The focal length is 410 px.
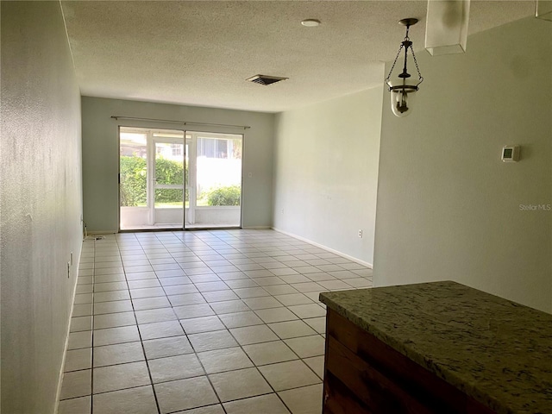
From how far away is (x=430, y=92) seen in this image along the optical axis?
3484mm

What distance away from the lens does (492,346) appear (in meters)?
1.14

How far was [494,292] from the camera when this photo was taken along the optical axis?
115 inches

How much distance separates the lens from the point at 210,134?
834cm

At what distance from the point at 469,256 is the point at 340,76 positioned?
258 cm

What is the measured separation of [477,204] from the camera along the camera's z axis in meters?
3.07

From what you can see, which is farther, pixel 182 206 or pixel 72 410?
pixel 182 206

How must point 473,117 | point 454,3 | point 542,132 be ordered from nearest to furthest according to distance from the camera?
point 454,3 → point 542,132 → point 473,117

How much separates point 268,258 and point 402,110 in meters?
3.45

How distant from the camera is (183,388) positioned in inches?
91.7

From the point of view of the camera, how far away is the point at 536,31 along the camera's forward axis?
270cm

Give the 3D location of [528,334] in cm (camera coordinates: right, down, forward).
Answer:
(78, 39, 125)

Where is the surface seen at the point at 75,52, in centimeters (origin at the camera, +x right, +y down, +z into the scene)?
(-199, -153, 403)

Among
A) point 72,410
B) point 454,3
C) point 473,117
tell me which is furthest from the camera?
point 473,117

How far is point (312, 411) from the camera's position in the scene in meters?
2.16

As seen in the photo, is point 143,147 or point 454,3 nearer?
point 454,3

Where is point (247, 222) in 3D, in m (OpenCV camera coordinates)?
(-0.60, 0.33, 8.47)

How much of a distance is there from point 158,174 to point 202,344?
5.75m

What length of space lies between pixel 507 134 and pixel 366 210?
274cm

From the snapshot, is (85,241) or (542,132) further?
(85,241)

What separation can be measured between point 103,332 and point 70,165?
1573 millimetres

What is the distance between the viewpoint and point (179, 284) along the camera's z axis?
436 cm

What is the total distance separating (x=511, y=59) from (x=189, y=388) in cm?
302
